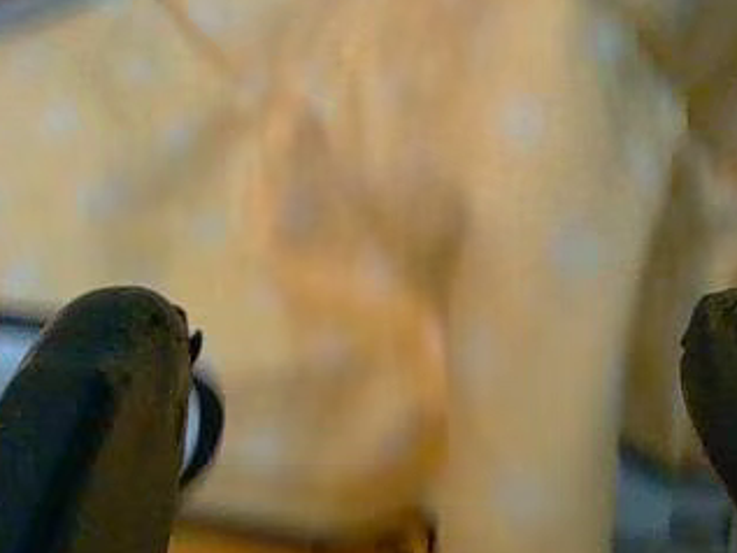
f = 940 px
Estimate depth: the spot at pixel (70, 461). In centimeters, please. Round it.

7 centimeters.

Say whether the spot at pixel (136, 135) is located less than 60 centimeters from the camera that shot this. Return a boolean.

True

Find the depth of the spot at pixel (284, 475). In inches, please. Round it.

9 inches.

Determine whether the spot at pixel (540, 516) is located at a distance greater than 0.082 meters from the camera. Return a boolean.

True

